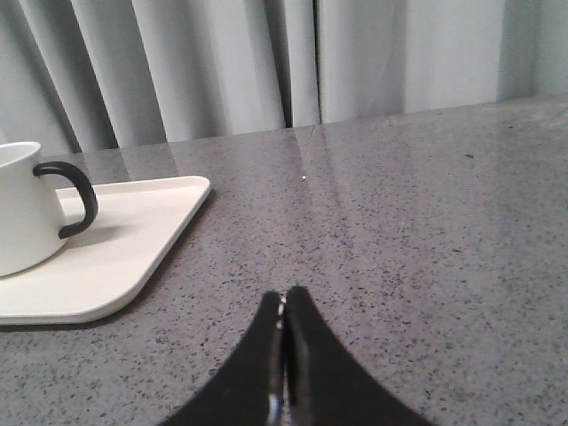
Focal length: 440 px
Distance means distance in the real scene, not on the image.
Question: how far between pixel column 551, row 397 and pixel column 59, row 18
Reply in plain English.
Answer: Roughly 72.2 cm.

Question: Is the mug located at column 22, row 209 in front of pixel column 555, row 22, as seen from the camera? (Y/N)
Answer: Y.

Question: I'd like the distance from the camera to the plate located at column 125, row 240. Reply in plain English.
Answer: That's 37.5 cm.

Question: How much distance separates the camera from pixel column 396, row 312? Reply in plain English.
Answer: I'd estimate 24.2 cm.

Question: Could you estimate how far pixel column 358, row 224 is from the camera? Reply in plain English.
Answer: 34.1 cm.

